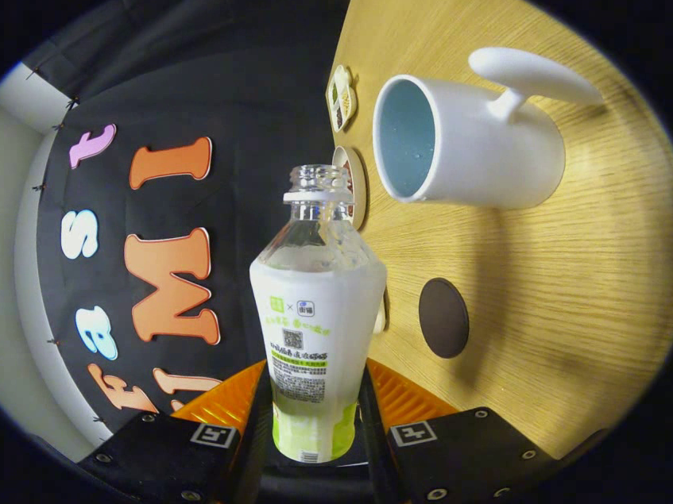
Question: What's the depth of the dark round coaster at (444, 317) in this frame (m)?
Answer: 0.266 metres

Question: For the log: distance between the point at (204, 197) and the point at (140, 353) (m)?
Answer: 0.613 metres

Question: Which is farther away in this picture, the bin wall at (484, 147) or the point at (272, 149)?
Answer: I don't see the bin wall anywhere in the frame.

Question: Which of these is closer to the viewer: the point at (390, 336) or the point at (233, 151)?
Answer: the point at (390, 336)

Question: Depth of the point at (157, 214) minus depth of the bottle at (316, 317) (m)?
Answer: 0.538 metres

